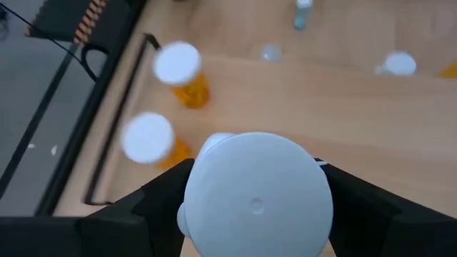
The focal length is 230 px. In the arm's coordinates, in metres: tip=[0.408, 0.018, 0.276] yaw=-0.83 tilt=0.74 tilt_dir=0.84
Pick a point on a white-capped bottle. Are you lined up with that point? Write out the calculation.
White-capped bottle: pixel (258, 196)
Going straight down, the gripper lands at: (251, 171)
Gap right in the image ≈ 0.002 m
Gap up in the image ≈ -0.017 m
Image right, in the arm's axes = (cos(yaw), sin(yaw)) = (cos(-0.83), sin(-0.83)) = (0.675, -0.738)
Image up, in the arm's axes = (-sin(yaw), cos(yaw)) = (0.738, 0.675)
Move = gap right × image right + gap up × image up = 0.002 × (0.675, -0.738) + (-0.017) × (0.738, 0.675) = (-0.011, -0.013) m
Goal = tip + move = (0.408, 0.018) + (-0.011, -0.013) = (0.397, 0.005) m
Length of the move = √((-0.011)² + (-0.013)²) = 0.017 m
Lined up (within 0.02 m)? 0.017 < 0.02, so yes
